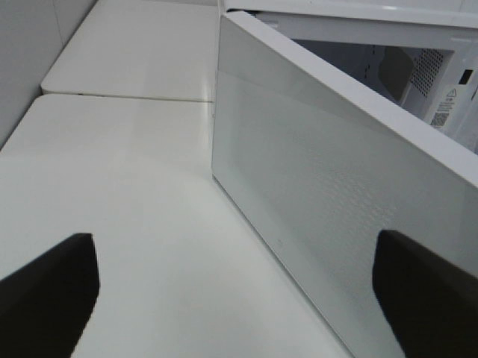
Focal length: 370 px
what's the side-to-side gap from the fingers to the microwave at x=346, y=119 9.1 cm right to line up with the microwave at x=346, y=119.
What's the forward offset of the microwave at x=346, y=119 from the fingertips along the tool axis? The microwave at x=346, y=119: 18.9 cm.
